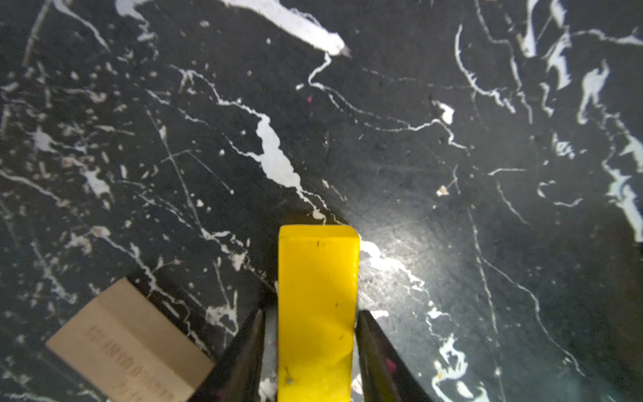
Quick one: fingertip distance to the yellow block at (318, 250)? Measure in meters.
About 0.037 meters.

